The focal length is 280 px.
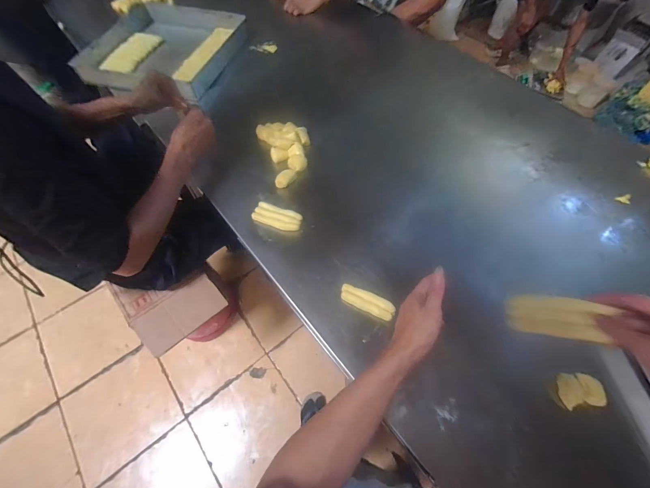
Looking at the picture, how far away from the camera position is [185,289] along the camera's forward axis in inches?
32.95

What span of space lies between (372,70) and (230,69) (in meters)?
0.678

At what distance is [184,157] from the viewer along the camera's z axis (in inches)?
24.15

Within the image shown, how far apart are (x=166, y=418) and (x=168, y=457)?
0.146m

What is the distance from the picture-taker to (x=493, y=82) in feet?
3.536

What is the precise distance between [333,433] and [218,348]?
120.9cm

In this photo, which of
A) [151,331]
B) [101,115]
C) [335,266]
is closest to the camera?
[335,266]

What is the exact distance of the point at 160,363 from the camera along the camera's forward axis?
131.1cm

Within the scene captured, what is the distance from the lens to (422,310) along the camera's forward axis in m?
0.375

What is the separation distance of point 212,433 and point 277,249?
3.479 feet

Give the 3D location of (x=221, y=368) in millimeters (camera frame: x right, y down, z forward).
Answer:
(-488, 586, 1321)

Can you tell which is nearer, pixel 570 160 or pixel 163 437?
pixel 570 160

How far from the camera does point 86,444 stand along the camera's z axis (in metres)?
1.199

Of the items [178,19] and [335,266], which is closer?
[335,266]

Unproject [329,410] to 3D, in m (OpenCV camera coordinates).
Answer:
(0.005, 0.197, 0.331)

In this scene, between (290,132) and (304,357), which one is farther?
(304,357)

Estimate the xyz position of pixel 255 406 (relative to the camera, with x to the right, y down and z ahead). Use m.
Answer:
(-0.308, 0.723, 1.246)

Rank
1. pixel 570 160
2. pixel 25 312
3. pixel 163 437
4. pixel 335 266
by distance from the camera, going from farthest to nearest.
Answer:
1. pixel 25 312
2. pixel 163 437
3. pixel 570 160
4. pixel 335 266

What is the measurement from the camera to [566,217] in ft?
2.224

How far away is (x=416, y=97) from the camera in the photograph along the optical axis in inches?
51.42

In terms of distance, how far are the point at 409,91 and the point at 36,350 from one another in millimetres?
2238

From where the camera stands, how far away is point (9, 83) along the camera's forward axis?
46.3cm

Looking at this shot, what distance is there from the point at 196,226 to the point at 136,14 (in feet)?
3.034
